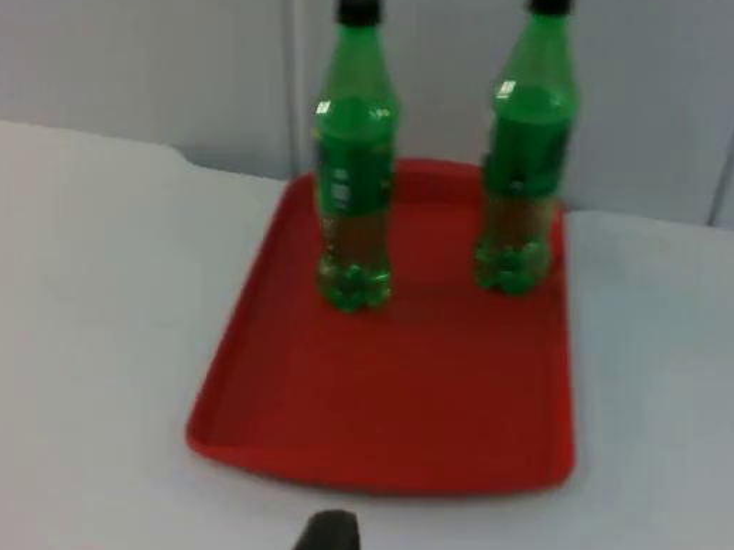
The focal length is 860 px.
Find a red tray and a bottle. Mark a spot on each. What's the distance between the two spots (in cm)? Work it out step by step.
Red tray: at (432, 393), depth ≈ 60.8 cm
Bottle: at (535, 95), depth ≈ 58.6 cm
Difference across the image ≈ 21.5 cm
Depth difference = 60.8 - 58.6 = 2.2 cm
Distance = sqrt(difference across the image^2 + depth difference^2) = sqrt(21.5^2 + 2.2^2) = 21.6 cm
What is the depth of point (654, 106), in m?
0.724
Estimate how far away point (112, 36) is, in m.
0.812
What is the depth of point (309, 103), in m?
0.807
